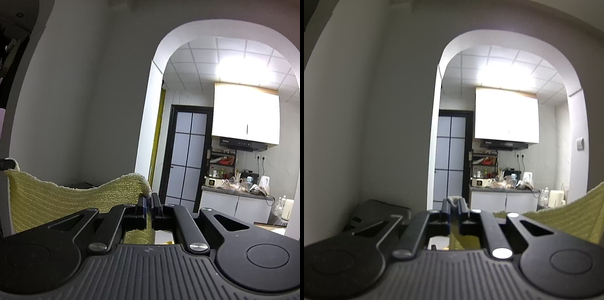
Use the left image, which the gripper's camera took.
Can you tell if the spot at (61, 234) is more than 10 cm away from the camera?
Nope
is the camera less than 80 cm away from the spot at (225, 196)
Nope
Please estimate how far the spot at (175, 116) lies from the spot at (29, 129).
237.8 cm
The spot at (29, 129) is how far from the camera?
81.8 cm
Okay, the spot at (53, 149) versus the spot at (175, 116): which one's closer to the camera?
The spot at (53, 149)
